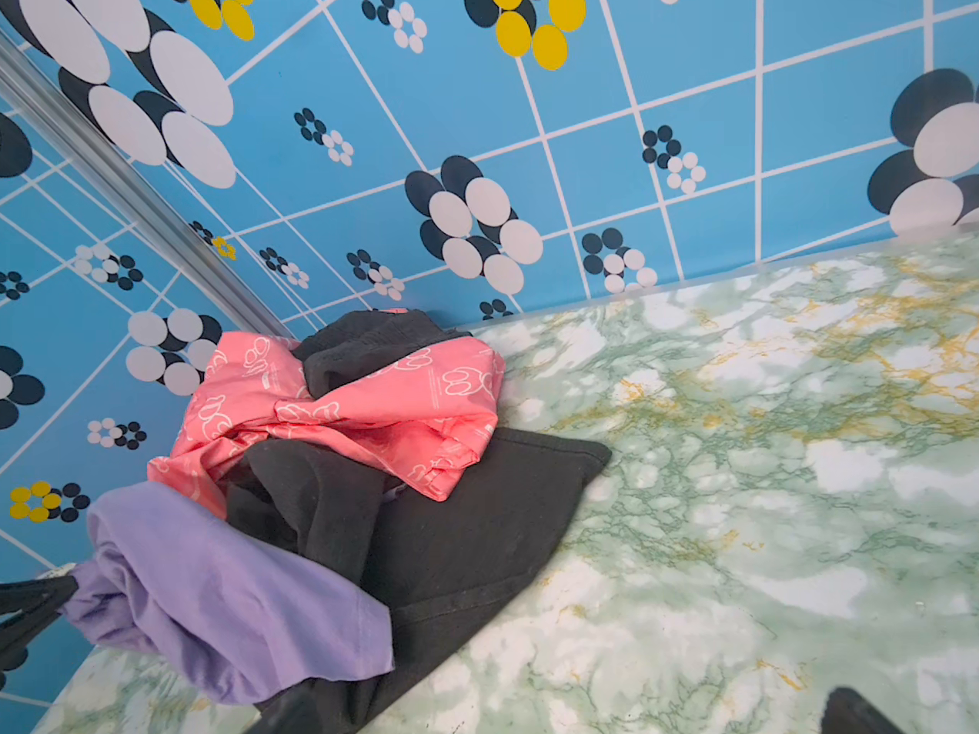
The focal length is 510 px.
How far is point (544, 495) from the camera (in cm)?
43.5
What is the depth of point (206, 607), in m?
0.361
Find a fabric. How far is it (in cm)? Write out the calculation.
Location: (235, 597)
Edges: (94, 548), (370, 678)
Span in the image = √((370 - 94)² + (678 - 548)²) = 305 px
Actual span ≈ 22.9 cm
Distance from the camera = focal length × actual span / span in the image = 510 × 22.9 / 305 = 38.3 cm
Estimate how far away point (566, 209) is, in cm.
57.4
